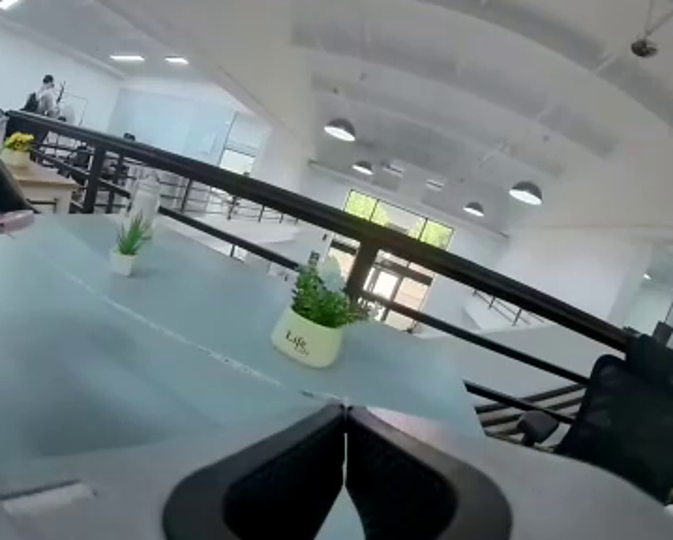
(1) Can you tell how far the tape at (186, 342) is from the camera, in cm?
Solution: Roughly 41.3 cm.
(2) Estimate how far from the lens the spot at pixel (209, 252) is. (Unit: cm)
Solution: Roughly 88.0 cm.
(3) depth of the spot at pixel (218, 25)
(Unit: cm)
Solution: Roughly 292.0 cm.
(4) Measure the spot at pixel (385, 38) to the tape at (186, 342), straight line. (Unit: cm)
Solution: Roughly 460.8 cm.
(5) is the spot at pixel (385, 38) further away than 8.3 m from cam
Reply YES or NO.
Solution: NO.
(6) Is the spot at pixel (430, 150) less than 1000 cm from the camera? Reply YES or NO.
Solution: YES.
